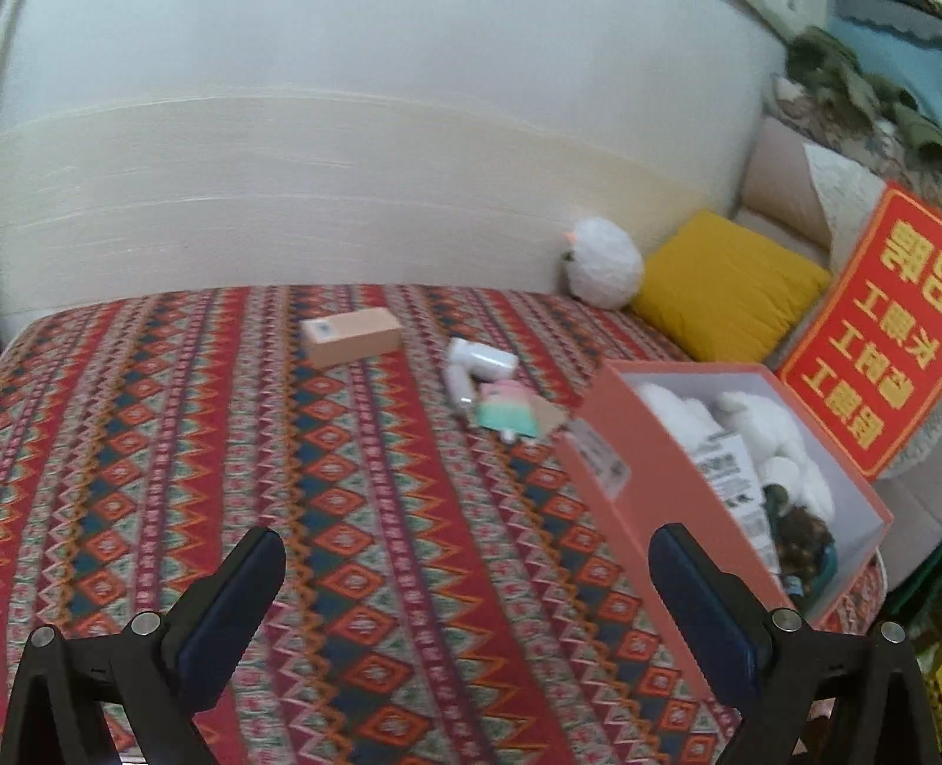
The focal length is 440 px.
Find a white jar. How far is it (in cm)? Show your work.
Position in the image: (492, 365)
Opposite edges: (448, 350), (514, 373)
Span in pixels = √((514 - 448)² + (373 - 350)²) = 70 px
True span ≈ 8.2 cm
Depth = focal length · true span / span in pixels = 440 · 8.2 / 70 = 51.5 cm
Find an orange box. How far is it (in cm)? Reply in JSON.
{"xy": [338, 338], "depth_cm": 46.7}
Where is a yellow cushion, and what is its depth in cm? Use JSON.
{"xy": [724, 290], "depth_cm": 74.5}
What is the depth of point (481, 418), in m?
0.470
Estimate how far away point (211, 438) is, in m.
0.360
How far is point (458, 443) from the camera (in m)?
0.442
